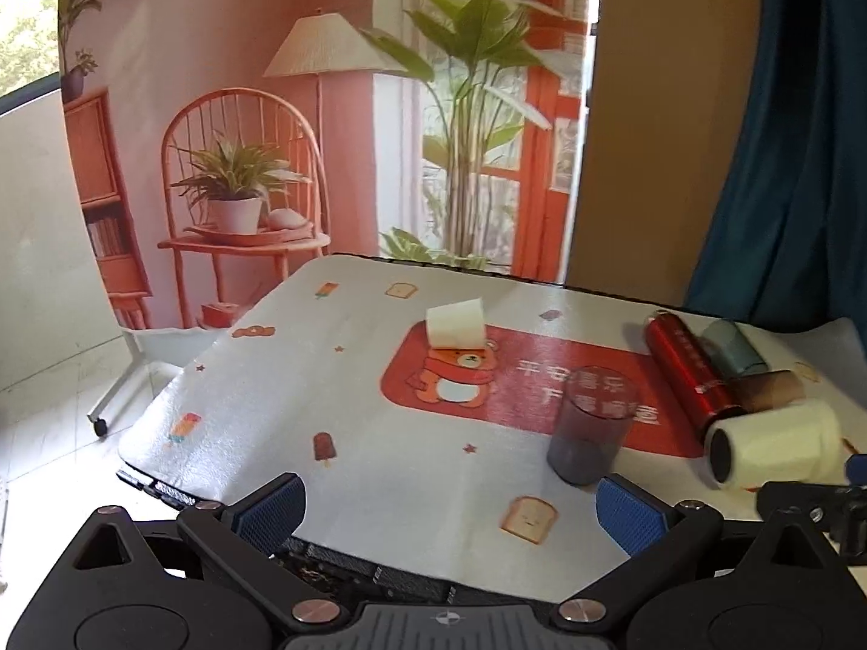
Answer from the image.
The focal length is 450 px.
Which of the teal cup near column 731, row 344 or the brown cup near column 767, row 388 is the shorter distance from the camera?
Pretty sure it's the brown cup.
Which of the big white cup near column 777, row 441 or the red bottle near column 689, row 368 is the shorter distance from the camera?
Pretty sure it's the big white cup.
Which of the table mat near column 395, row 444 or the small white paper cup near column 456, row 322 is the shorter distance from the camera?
Pretty sure it's the table mat.
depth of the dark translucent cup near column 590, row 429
14.1 in or so.
